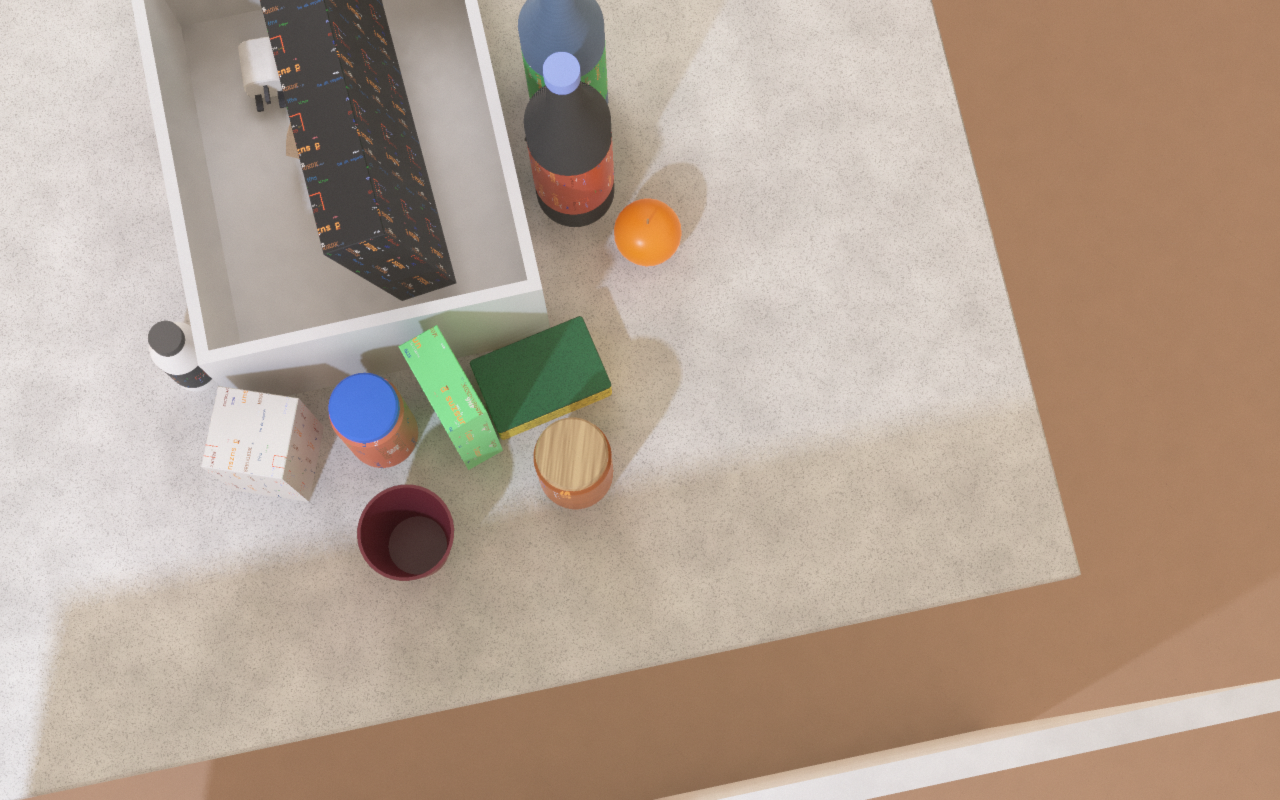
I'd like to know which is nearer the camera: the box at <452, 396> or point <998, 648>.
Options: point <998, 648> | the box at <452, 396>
the box at <452, 396>
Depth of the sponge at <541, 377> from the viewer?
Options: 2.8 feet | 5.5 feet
5.5 feet
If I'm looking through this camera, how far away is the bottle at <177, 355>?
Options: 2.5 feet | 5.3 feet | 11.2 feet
5.3 feet
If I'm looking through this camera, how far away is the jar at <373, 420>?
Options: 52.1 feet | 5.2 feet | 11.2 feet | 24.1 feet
5.2 feet
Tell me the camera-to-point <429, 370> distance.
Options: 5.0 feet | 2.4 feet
5.0 feet
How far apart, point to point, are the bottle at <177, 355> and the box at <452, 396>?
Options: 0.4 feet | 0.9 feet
0.9 feet
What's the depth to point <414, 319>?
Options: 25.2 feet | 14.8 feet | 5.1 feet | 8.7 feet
5.1 feet
